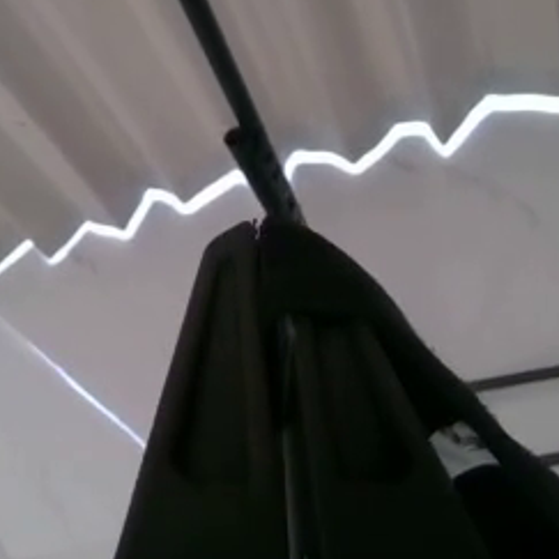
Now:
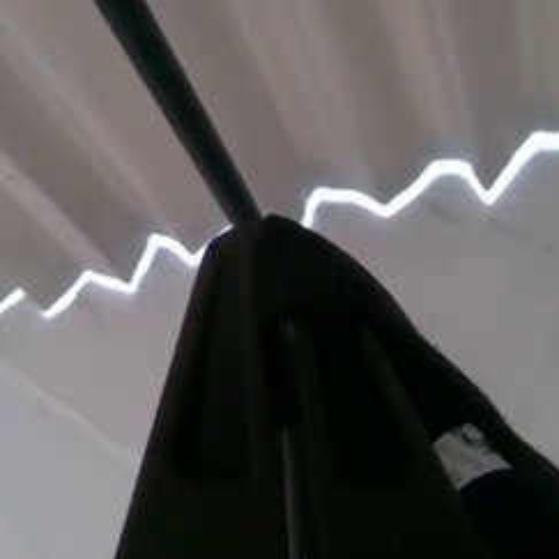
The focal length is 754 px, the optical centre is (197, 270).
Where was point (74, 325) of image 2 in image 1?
[75, 280]
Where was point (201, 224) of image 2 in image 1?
[192, 175]
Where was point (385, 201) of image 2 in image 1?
[355, 160]
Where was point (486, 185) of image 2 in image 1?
[443, 142]
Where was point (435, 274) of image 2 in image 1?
[400, 220]
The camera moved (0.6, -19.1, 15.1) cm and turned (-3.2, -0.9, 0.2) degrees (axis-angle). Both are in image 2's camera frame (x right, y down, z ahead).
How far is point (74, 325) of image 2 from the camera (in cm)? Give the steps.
Same point in image 1: (75, 280)
Lens distortion: small
Corrected for the turn = (75, 280) rotated by (3.2, 0.9, -0.2) degrees = (87, 238)
Shift in y = 238 - 325 = -87 px
Pixels from centre = 238 - 270 = -32 px
Depth = (focal length * move down - pixels from centre * move ahead) / shift = (754 * (-19.1) - (-32) * 15.1) / (-87) = (-14401.4 - (-483.2)) / (-87) = -13918.2 / (-87) = 160.0 cm
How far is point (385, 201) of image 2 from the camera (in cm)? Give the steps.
Same point in image 1: (355, 160)
Lens distortion: small
Corrected for the turn = (355, 160) rotated by (3.2, 0.9, -0.2) degrees = (369, 116)
Shift in y = 116 - 201 = -85 px
Pixels from centre = 116 - 270 = -154 px
Depth = (focal length * move down - pixels from centre * move ahead) / shift = (754 * (-19.1) - (-154) * 15.1) / (-85) = (-14401.4 - (-2325.4)) / (-85) = -12076 / (-85) = 142.1 cm
